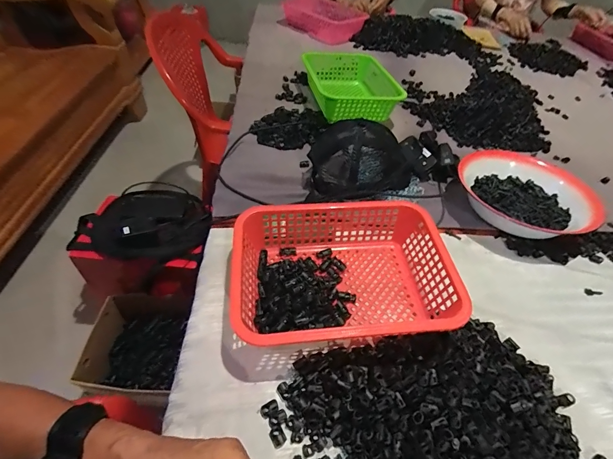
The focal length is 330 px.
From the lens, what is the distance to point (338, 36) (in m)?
1.180

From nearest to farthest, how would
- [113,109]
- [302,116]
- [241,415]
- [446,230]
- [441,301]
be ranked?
[241,415] → [441,301] → [446,230] → [302,116] → [113,109]

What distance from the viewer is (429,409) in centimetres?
37.4

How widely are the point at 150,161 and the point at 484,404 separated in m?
1.489

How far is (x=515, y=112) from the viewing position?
34.01 inches

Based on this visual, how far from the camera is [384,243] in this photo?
57.0 centimetres

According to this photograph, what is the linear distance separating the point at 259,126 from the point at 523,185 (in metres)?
0.582

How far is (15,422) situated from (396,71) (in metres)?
1.163

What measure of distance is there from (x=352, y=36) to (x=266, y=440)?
4.168 ft

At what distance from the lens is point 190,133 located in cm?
142.8

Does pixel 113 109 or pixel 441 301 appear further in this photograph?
pixel 113 109

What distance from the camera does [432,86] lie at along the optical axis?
1.017 meters

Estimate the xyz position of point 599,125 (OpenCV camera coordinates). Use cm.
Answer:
(89.9, -32.1, 101.8)

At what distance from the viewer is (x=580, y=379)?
0.457 metres

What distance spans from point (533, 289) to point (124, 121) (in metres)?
1.406

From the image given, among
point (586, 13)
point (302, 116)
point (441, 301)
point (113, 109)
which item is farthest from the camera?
point (586, 13)

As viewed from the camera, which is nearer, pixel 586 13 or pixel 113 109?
pixel 113 109

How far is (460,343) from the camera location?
17.57 inches

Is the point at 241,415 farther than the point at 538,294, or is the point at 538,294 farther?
the point at 538,294

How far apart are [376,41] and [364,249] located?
0.946m

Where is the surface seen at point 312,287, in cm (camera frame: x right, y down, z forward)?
(0.9, 8.4, 48.6)

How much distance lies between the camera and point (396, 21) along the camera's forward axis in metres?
1.232

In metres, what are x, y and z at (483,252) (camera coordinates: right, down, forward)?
(0.317, 0.042, 0.595)
